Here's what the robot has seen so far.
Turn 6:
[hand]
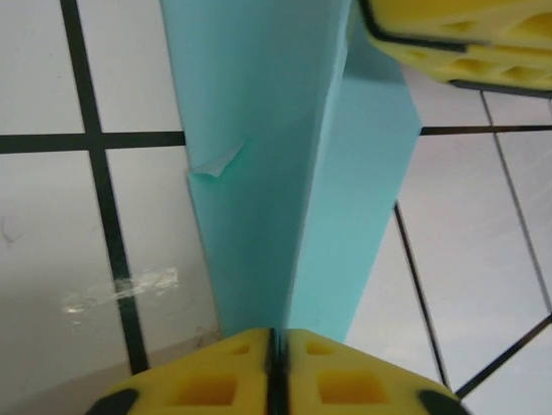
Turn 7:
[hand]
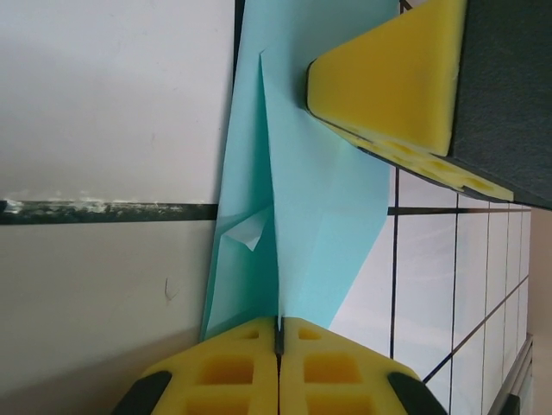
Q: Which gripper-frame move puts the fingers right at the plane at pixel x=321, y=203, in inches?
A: 0.6 inches to the right / 0.9 inches up / 1.5 inches forward
